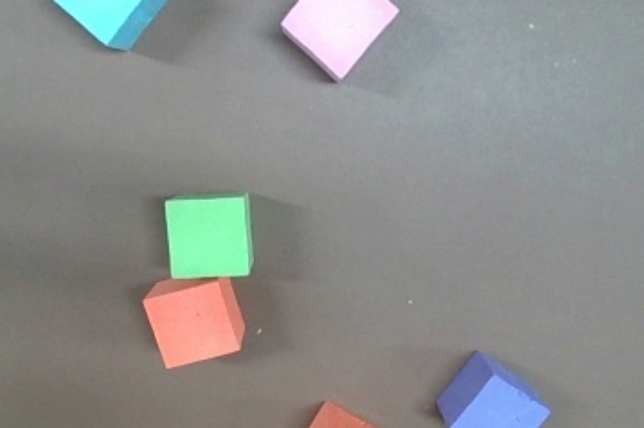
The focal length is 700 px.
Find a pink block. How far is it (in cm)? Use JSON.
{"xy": [340, 13], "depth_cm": 48.5}
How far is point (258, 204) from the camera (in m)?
0.578
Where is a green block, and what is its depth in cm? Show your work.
Position in the image: (209, 227)
Endpoints: (167, 239), (250, 233)
Apparent size = sqrt((250 - 167)^2 + (239 - 233)^2) = 83 px
True size ≈ 6.3 cm
Distance = focal length * true size / apparent size = 700 * 6.3 / 83 = 53.1 cm
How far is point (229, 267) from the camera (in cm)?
53.0
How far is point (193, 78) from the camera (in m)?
0.557
